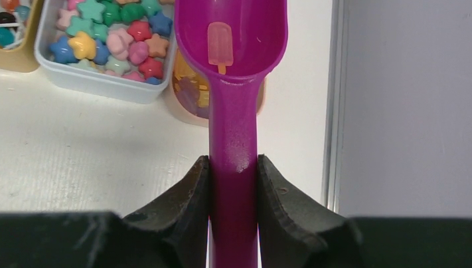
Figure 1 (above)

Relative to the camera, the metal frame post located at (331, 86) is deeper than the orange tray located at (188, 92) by 4.9 inches.
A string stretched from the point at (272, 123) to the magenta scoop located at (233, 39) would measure 8.3 inches.
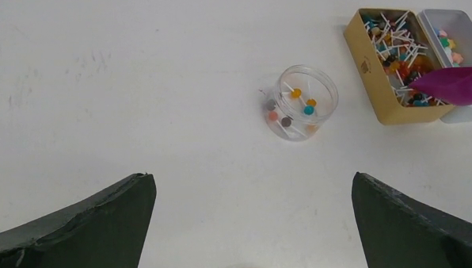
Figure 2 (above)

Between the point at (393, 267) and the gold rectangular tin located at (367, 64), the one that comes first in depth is the point at (393, 267).
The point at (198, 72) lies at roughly 19.4 inches from the camera.
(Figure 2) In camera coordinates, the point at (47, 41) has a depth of 18.5 inches.
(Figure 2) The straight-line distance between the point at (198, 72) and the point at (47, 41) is 8.0 inches.
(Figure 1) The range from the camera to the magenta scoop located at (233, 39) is 5.8 inches.
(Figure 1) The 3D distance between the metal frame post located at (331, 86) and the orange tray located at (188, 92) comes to 8.8 inches.
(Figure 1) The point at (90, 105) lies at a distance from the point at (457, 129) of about 15.1 inches.
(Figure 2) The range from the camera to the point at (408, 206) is 3.8 inches.
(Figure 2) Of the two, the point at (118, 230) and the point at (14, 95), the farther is the point at (14, 95).
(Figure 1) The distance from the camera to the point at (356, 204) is 15.7 inches.
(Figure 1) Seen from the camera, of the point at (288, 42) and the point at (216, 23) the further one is the point at (288, 42).
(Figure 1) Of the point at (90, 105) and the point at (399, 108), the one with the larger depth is the point at (399, 108).
